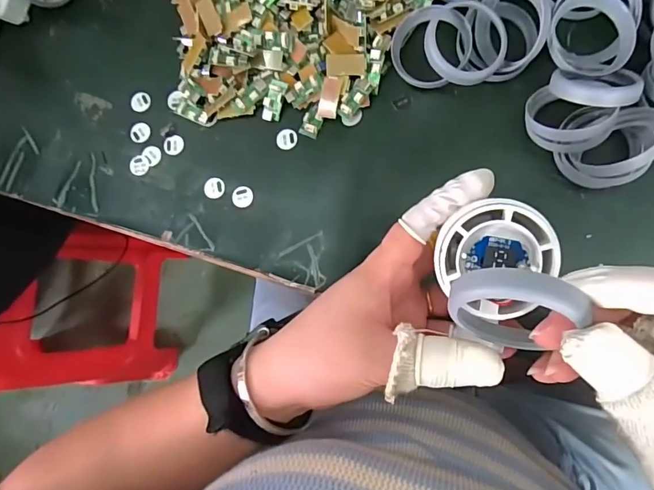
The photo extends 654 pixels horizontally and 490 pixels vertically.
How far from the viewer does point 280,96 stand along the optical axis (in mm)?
356

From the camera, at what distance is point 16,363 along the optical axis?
0.807 m

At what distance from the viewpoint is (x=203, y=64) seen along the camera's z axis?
373 mm

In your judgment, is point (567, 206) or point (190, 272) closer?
point (567, 206)

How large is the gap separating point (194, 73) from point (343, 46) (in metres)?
0.126

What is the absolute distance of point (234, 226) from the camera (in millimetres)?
354

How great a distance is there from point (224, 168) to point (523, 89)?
24.1 cm

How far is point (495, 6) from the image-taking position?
1.043 feet

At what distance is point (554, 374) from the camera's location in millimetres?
186

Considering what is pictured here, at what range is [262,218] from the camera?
1.153 feet

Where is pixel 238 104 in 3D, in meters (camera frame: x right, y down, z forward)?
(-0.070, -0.113, 0.362)

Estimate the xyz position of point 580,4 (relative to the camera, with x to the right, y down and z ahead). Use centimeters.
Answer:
(18.4, -17.4, 30.1)

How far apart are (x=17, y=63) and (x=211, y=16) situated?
0.201 m

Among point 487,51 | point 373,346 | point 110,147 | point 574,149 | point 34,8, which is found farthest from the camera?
point 34,8

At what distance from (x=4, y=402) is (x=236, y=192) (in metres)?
1.371

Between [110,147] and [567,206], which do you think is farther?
[110,147]

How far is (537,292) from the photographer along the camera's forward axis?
0.532ft

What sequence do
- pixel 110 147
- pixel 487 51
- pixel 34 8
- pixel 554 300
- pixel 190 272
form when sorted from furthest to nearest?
pixel 190 272 → pixel 34 8 → pixel 110 147 → pixel 487 51 → pixel 554 300

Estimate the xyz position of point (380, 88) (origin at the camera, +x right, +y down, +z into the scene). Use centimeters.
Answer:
(4.2, -12.1, 33.6)

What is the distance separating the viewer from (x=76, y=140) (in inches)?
15.77

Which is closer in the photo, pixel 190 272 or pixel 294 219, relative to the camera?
pixel 294 219

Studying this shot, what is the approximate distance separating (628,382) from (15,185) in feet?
1.513

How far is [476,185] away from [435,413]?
0.191 meters
